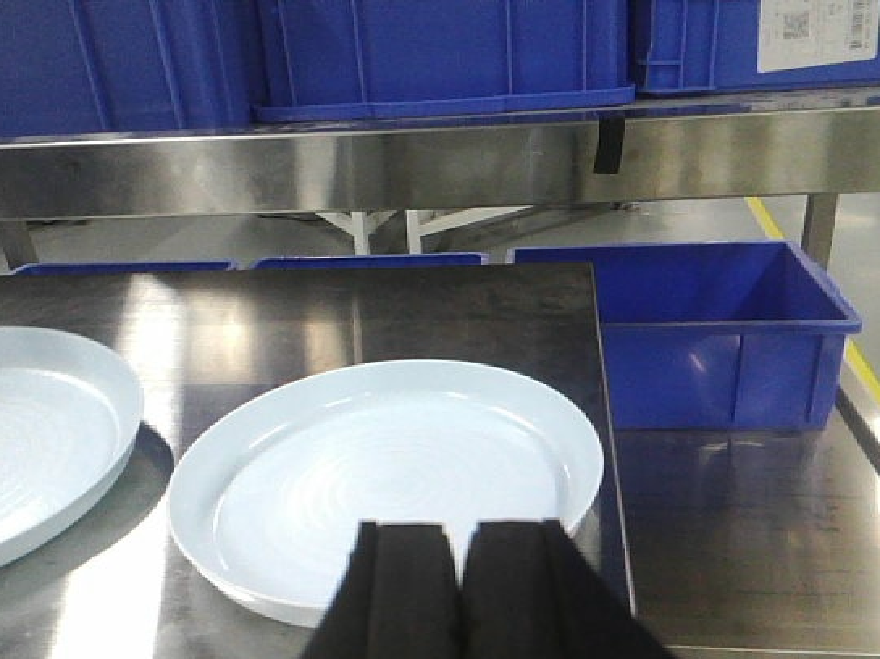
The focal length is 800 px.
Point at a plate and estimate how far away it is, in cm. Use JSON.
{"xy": [452, 444], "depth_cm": 37.9}
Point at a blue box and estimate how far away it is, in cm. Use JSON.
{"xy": [693, 44], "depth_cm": 71.7}
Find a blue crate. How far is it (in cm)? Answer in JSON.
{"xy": [722, 331], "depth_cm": 105.2}
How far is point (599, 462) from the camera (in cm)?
32.4
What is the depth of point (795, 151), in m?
0.56
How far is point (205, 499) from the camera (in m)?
0.34
